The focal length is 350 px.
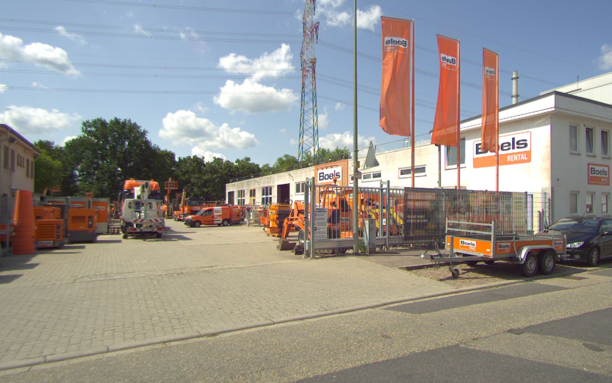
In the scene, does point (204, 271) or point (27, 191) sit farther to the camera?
point (27, 191)

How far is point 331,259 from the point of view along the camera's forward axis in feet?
34.5

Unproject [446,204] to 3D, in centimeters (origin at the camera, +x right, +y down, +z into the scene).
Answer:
(518, 45, 1272)

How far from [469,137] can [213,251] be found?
14.5 metres

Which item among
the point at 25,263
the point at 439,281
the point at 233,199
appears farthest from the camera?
the point at 233,199

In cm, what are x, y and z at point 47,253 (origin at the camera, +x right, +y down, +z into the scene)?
(-998, 230, 1387)

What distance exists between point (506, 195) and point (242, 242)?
1266cm

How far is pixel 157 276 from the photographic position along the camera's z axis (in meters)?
8.70

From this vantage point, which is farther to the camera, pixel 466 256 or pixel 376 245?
pixel 376 245

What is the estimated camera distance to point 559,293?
663cm

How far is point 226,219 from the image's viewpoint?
114 feet

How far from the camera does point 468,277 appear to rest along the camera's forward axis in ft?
27.5

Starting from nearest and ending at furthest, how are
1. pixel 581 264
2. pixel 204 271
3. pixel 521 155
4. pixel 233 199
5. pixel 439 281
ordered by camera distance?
pixel 439 281
pixel 204 271
pixel 581 264
pixel 521 155
pixel 233 199

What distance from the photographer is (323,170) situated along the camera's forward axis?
32.4m

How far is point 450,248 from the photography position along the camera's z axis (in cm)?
815

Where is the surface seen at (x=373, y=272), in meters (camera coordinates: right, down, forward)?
(1.67, 1.92, 8.57)

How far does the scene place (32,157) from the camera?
3275 centimetres

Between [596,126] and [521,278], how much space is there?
1410 centimetres

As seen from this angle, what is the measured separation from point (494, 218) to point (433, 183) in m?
7.61

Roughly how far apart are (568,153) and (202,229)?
93.6 feet

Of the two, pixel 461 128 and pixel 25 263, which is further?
pixel 461 128

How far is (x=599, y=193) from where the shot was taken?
689 inches

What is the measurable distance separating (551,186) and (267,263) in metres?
13.5
